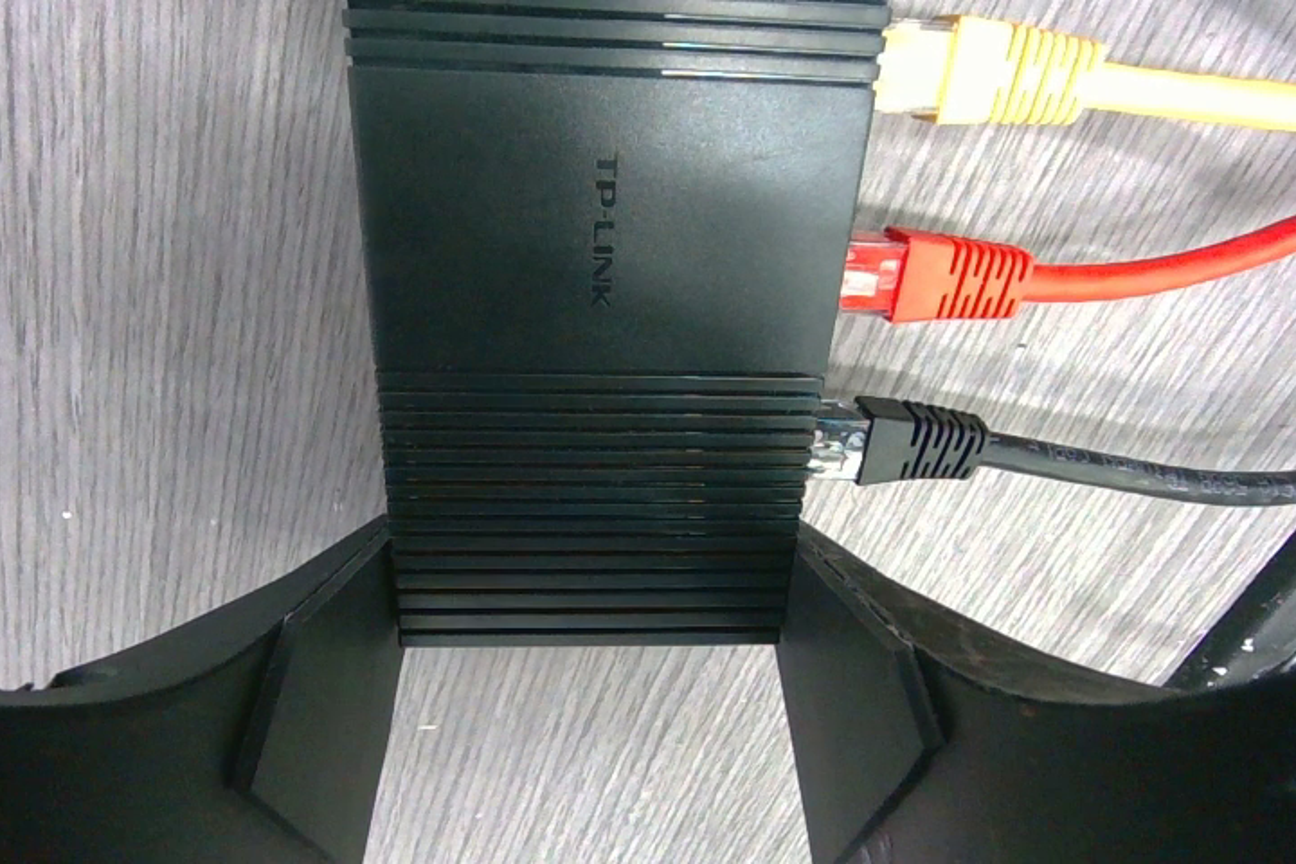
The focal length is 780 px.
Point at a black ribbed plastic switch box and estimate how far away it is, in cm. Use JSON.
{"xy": [614, 144], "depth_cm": 9.6}
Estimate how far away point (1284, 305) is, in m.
0.15
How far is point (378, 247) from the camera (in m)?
0.10
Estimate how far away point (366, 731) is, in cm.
11.8
